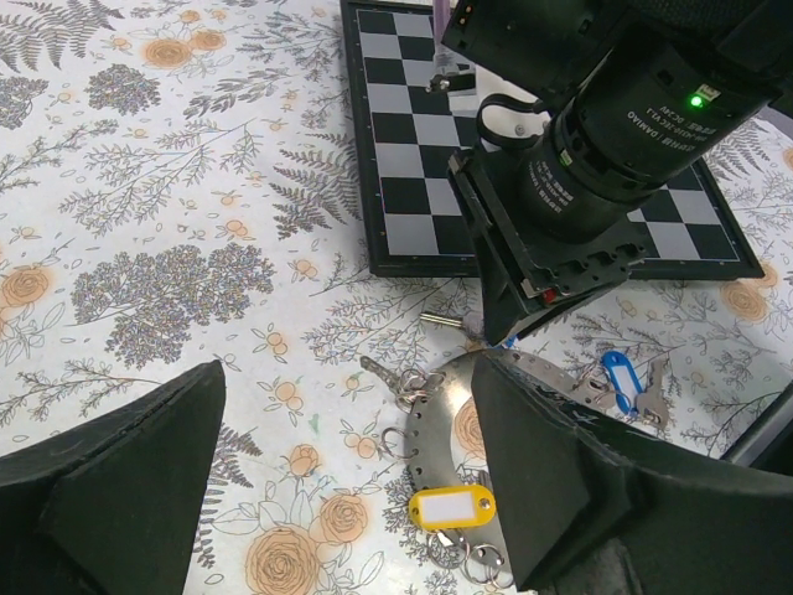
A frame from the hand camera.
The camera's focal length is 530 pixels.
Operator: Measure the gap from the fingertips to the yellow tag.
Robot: 18.6 centimetres
